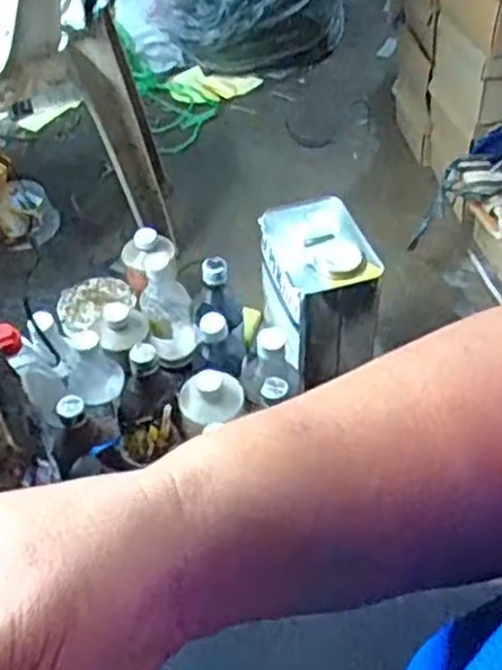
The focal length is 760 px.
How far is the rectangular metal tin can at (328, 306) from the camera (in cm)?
95.4
